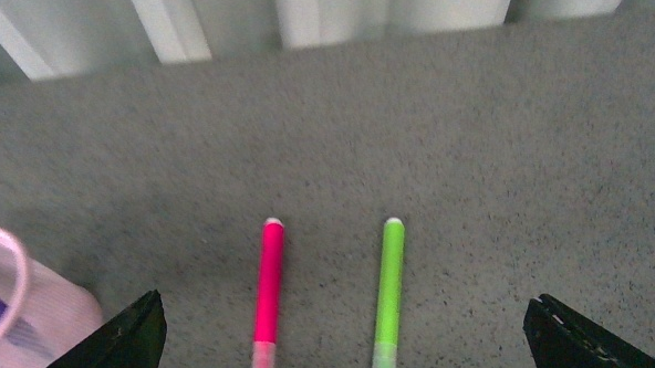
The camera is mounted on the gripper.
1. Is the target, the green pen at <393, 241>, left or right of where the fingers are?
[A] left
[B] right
B
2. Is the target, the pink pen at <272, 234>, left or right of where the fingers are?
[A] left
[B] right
A
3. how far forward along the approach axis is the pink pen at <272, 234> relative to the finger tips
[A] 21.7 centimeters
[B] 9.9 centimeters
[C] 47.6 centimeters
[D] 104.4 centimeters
A
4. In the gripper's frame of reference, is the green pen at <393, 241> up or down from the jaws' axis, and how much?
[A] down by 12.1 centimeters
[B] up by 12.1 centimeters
A
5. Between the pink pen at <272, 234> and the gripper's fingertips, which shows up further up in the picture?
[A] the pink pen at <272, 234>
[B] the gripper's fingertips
A
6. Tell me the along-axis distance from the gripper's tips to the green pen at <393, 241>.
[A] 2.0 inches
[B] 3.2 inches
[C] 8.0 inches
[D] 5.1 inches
C
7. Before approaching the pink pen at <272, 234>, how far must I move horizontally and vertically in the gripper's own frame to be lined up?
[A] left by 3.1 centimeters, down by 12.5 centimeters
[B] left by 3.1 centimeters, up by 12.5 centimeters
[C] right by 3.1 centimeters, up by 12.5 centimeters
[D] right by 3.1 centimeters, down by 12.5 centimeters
A
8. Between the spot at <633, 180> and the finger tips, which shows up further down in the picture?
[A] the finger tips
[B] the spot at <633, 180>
A
